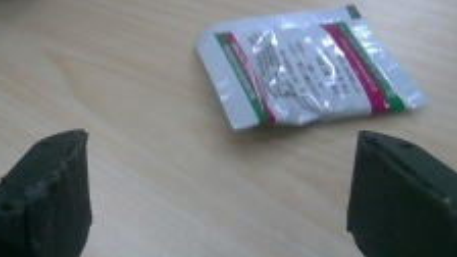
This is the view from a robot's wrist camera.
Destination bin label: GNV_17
[request] What's the minimum gripper opening that fits around the packet at pixel (x=302, y=68)?
[reply] 81 millimeters.
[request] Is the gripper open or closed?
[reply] Open
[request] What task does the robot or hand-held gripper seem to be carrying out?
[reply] It seems to be getting ready to pick up the shiny packet, or to have just put it down.
[request] Distance of the packet at pixel (x=302, y=68) from the lens?
[reply] 186 millimeters.
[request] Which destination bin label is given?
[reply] GNV_17
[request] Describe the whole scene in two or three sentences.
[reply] A shiny silver packet with green and magenta stripes and some printed text lies on a light wood-grain surface. Two dark gripper fingers show at the lower left and lower right, with a gap between them. The rest of the surface in view is mostly bare.
